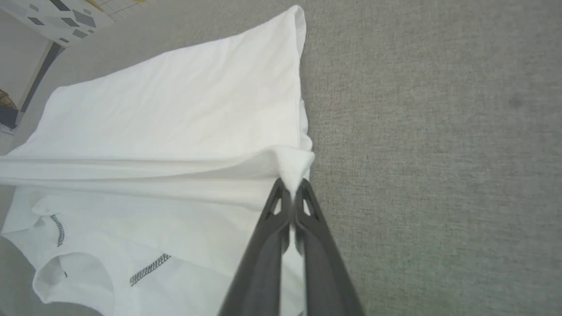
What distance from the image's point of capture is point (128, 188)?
0.189 meters

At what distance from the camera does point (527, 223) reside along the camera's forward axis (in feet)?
0.327

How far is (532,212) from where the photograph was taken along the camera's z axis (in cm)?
10.0

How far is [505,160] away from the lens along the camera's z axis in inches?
4.33

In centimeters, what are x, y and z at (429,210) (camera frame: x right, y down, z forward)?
(7.3, 2.6, 11.6)

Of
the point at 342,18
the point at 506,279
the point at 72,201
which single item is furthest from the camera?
the point at 72,201

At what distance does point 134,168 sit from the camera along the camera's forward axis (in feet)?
0.630

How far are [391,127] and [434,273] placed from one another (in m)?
0.077

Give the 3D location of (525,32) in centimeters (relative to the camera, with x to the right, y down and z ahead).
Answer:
(13.6, -7.0, 12.5)

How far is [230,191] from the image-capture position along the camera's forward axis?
0.150m

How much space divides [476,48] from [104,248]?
0.308 meters

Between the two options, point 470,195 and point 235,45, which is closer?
point 470,195

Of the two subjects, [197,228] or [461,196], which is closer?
[461,196]

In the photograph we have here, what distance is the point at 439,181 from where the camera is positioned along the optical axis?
0.118 m

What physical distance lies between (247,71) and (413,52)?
11.5 centimetres

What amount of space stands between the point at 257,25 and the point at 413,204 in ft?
0.644

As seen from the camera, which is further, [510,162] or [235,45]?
[235,45]

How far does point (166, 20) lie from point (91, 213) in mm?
239

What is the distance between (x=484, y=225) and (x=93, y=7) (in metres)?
1.467

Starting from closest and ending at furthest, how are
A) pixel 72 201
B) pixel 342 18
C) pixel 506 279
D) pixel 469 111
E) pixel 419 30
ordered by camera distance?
1. pixel 506 279
2. pixel 469 111
3. pixel 419 30
4. pixel 342 18
5. pixel 72 201

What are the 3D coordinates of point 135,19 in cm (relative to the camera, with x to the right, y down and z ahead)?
(-21.0, -20.1, 33.9)

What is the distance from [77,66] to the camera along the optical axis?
376 millimetres

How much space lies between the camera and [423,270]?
0.110m
